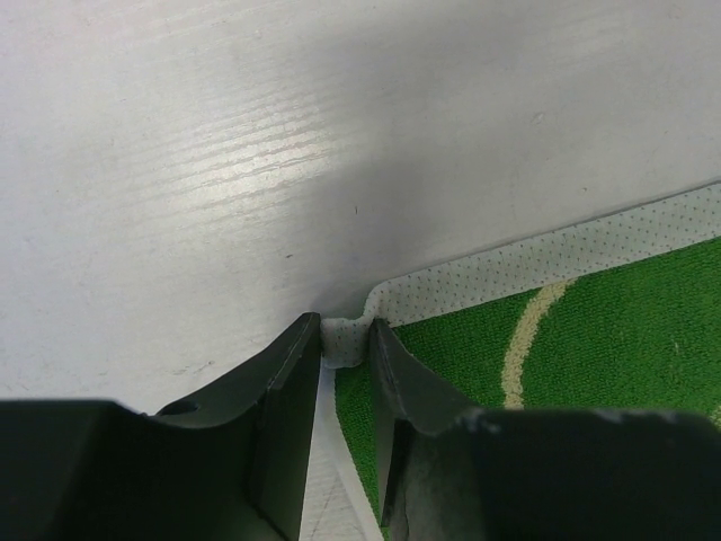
From this vantage point, how far off is the surface at x=531, y=395? About 156 mm
For this image, determine the depth of the surface at x=327, y=484. About 174 mm
Is distance camera to the surface at x=335, y=220 smaller than 67 mm? Reply YES or NO. NO
